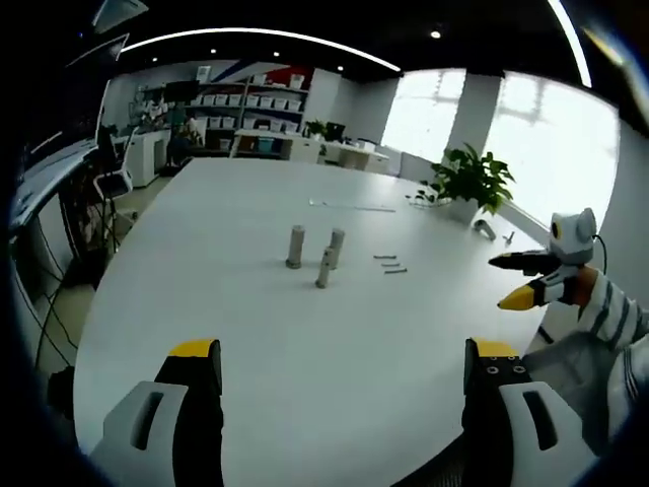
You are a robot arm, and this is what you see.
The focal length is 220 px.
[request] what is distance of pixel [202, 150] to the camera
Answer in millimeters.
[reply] 3268 mm
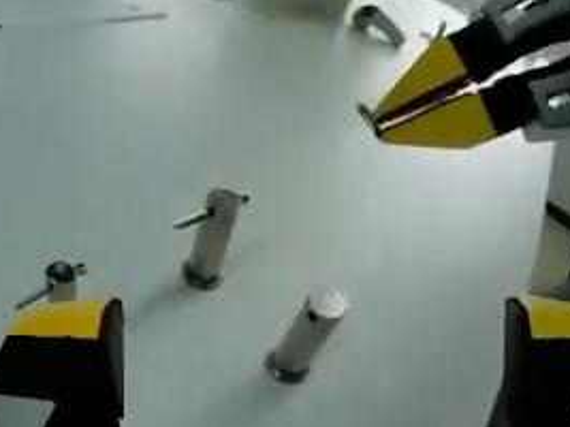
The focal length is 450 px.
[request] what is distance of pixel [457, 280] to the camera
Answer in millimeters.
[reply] 356 mm
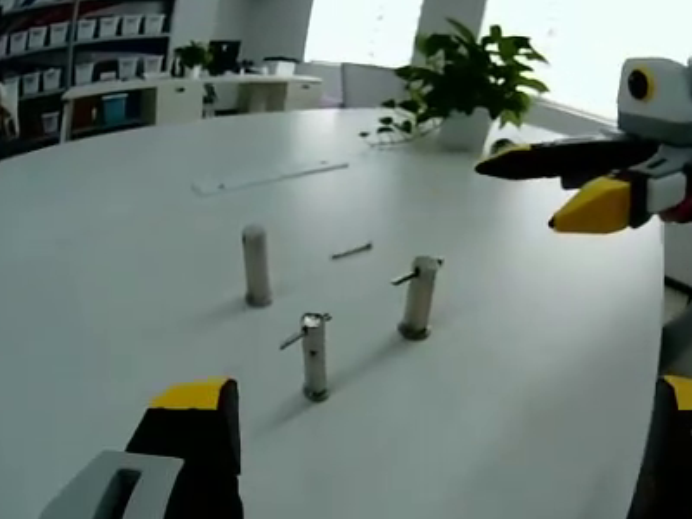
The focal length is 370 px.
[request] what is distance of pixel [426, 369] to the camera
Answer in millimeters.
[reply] 252 mm
